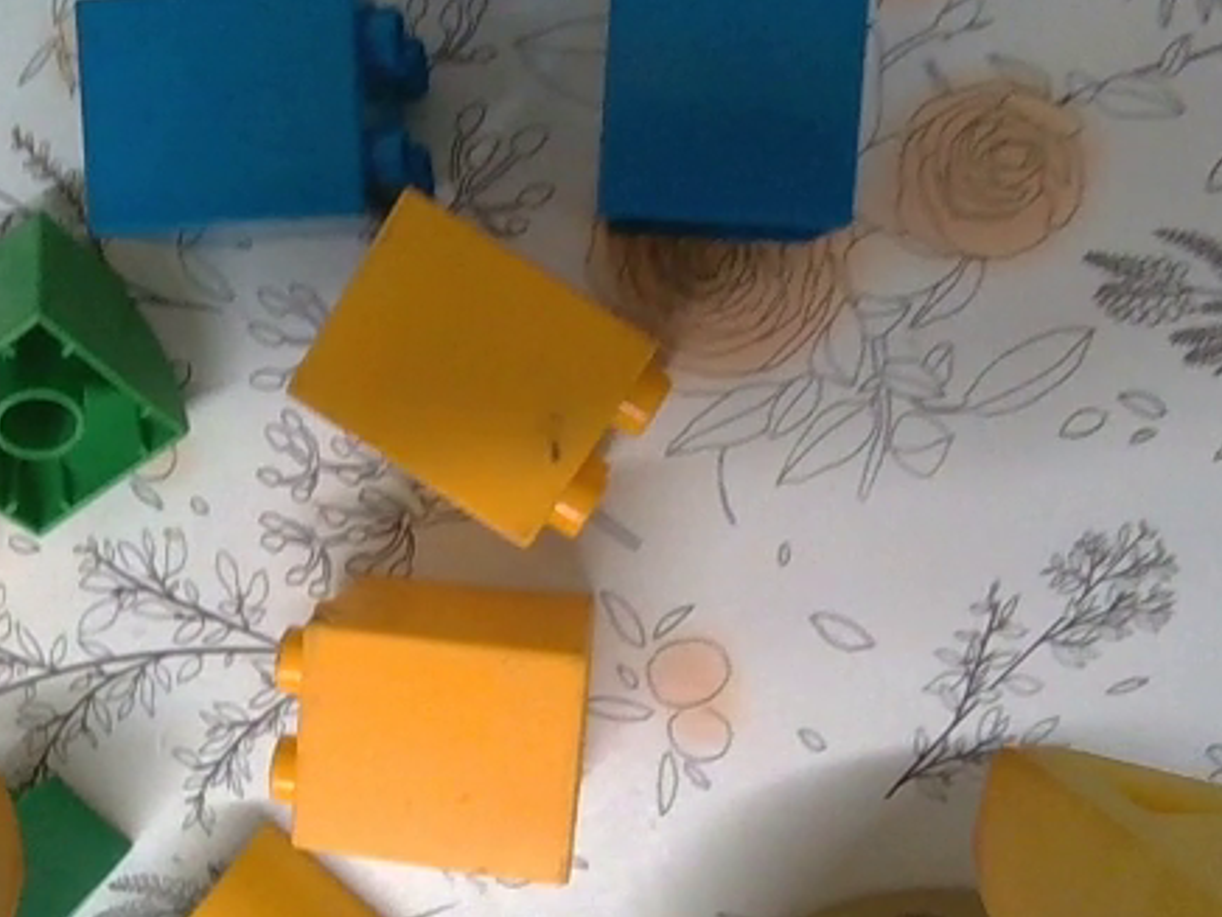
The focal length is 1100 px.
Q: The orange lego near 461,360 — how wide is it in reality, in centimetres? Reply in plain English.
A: Side to side, the width of the orange lego near 461,360 is about 3.9 cm.
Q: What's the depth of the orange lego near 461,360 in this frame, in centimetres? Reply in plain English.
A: Looking through the camera, the orange lego near 461,360 is about 14.2 cm away.
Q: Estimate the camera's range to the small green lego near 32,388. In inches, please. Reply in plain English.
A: In this image, the depth of the small green lego near 32,388 is roughly 6.3 in.
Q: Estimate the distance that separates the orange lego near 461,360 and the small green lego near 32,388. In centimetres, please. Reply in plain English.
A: Measured in 3D, the distance from the orange lego near 461,360 to the small green lego near 32,388 is 6.5 cm.
